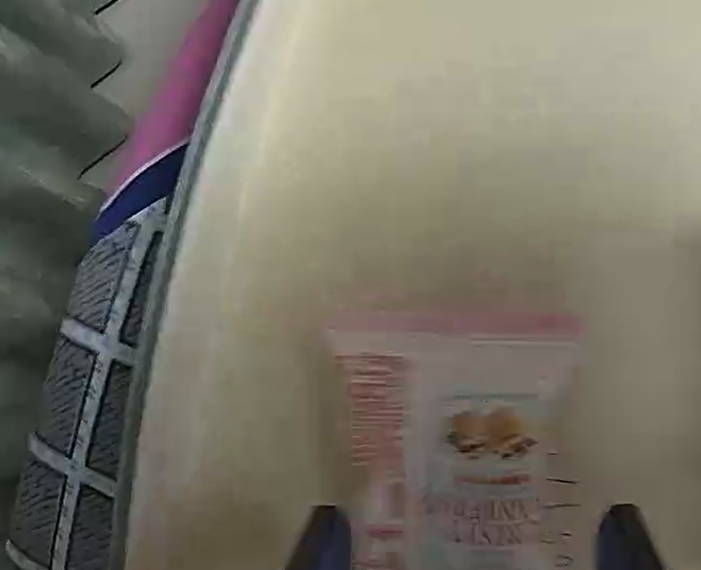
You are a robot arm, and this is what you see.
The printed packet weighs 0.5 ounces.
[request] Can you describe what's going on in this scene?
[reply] The camera looks down at a cream-coloured surface with a grey edge, where a printed packet lies near the bottom between two dark gripper tips. Along the left is something with pink, navy and grey checked areas, and beyond it there are greyish-green folds.
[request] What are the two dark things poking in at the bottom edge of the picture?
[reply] The tips of the gripper
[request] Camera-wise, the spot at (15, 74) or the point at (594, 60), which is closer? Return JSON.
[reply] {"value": "point at (594, 60)"}
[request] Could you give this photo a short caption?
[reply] A pale packet with a pink top edge lies on a cream surface beneath a gripper.
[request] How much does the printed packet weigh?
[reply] The printed packet weighs 0.5 ounces.
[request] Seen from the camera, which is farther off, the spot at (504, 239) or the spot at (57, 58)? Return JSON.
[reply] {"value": "spot at (57, 58)"}
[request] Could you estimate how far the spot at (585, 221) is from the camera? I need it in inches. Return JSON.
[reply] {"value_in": 6.3}
